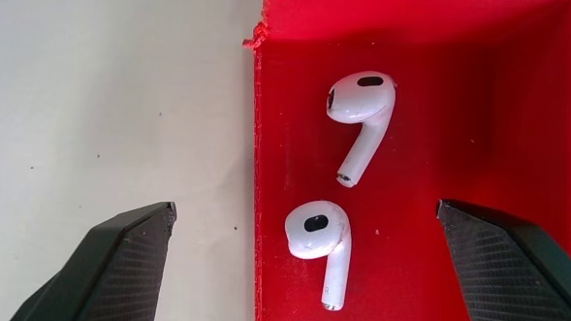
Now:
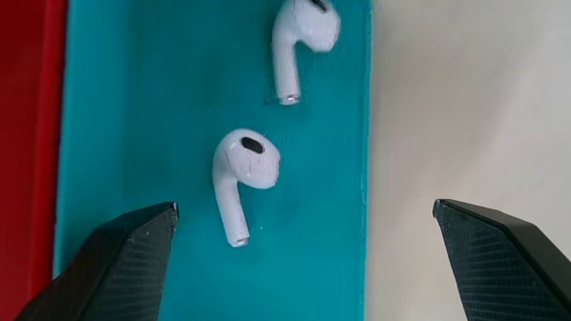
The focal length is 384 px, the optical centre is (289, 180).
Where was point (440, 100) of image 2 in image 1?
out of view
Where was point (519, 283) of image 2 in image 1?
on the gripper
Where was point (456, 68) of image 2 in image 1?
out of view
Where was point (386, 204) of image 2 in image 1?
out of view
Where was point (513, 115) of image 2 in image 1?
out of view
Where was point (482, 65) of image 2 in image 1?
out of view
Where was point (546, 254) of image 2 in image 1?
on the gripper
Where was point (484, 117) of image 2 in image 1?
out of view
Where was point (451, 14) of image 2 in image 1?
out of view
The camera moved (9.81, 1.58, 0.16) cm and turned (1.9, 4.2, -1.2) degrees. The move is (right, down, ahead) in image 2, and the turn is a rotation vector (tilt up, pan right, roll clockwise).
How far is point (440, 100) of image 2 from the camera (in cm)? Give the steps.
In image 1: out of view, so can't triangulate
Estimated depth ~ 13.6 cm
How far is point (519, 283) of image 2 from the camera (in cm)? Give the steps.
In image 1: it moves with the camera, so can't triangulate
Estimated depth ~ 6.8 cm
